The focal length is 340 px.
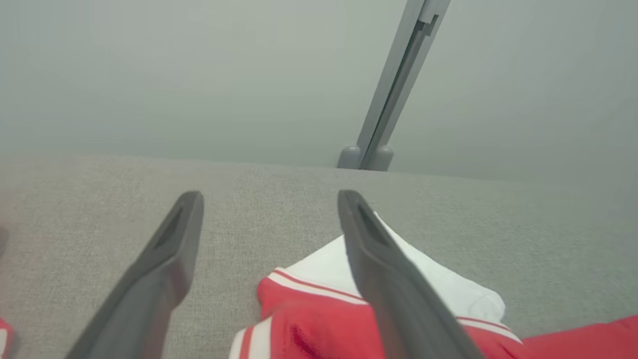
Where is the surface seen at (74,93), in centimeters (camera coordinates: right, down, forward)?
(-37.9, -13.2, 48.2)

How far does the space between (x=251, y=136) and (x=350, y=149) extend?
7.81 inches

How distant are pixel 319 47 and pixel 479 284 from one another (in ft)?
1.31

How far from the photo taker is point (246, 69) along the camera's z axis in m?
0.53

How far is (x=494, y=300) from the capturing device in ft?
0.86

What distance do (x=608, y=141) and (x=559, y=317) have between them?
729 mm

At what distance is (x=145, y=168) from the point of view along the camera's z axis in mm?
325

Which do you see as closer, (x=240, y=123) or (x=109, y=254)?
(x=109, y=254)

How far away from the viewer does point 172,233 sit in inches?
3.28

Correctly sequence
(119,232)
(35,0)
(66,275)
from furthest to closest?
1. (35,0)
2. (119,232)
3. (66,275)

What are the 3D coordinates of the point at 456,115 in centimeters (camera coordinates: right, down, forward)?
(26.6, -12.7, 70.3)

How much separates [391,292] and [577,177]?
1.01 m

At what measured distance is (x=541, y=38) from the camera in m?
0.63

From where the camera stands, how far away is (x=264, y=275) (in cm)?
25.3

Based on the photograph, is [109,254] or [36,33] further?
[36,33]

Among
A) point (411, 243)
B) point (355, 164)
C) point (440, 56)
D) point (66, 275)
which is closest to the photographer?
point (66, 275)

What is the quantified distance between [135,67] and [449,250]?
1.573ft

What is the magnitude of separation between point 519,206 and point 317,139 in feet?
1.13

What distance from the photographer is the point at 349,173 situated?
0.40 meters

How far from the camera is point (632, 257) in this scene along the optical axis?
396 millimetres

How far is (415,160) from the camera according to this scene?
76.4 centimetres

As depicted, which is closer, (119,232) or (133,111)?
(119,232)

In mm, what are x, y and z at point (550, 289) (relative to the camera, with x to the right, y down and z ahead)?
(193, 92, 317)
